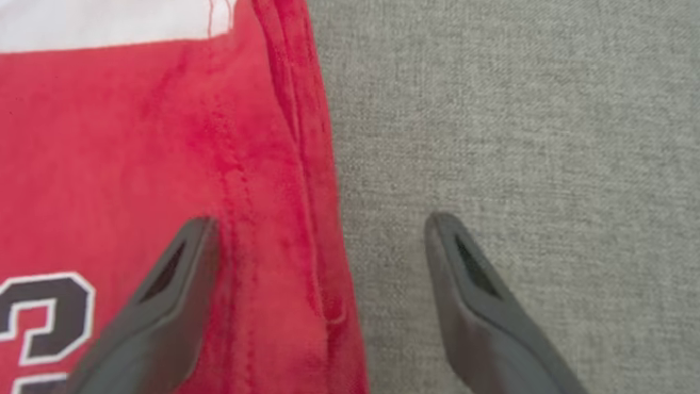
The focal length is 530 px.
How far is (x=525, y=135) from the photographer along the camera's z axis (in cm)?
12.1

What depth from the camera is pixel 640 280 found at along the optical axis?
10.8 centimetres

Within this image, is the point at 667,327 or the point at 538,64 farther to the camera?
the point at 538,64

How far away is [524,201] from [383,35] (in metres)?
0.055

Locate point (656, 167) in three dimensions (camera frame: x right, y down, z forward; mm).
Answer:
(70, -7, 118)

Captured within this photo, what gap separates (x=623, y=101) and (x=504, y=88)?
0.029 metres

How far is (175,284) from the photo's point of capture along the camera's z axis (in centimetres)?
8.7

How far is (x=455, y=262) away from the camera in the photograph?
0.302 ft

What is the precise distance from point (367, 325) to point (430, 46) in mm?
71

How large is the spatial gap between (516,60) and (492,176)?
0.107 feet

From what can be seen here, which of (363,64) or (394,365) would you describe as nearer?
(394,365)

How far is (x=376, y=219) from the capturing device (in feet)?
0.373

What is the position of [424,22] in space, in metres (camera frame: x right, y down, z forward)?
(0.019, -0.045, 0.134)

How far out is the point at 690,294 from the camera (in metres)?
0.107

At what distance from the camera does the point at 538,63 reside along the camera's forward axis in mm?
129

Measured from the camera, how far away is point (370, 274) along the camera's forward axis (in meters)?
0.109

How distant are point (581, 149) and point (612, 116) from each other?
12mm

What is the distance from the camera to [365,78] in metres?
0.127

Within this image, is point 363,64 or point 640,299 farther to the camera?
point 363,64

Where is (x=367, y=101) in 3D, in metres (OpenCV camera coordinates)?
(0.004, -0.023, 0.125)

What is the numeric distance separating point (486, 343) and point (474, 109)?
2.54 inches
